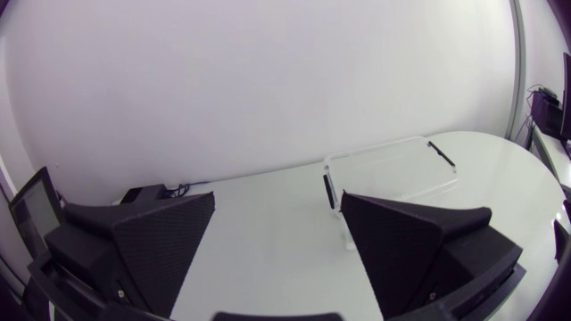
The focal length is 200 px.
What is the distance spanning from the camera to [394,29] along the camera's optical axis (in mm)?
519

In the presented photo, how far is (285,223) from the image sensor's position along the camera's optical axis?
539 millimetres

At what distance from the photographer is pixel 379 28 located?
1.711ft

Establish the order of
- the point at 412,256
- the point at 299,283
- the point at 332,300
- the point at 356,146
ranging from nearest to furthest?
the point at 412,256
the point at 332,300
the point at 299,283
the point at 356,146

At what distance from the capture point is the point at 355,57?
57.4cm

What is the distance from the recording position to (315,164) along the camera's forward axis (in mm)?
749

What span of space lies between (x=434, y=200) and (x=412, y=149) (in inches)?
7.01

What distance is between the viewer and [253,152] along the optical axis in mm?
737

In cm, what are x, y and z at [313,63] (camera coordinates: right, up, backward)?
(11.4, 25.5, -58.8)

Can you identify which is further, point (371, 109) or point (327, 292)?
point (371, 109)

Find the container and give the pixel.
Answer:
[392, 169]

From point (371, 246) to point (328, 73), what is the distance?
610 millimetres

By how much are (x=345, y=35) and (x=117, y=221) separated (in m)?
0.671

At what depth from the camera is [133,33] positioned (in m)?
0.489

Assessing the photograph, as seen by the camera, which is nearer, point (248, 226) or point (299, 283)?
point (299, 283)

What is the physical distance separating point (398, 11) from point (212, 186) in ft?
3.149

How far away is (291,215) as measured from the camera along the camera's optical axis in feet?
1.843

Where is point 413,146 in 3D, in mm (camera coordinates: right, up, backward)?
(440, -4, -547)
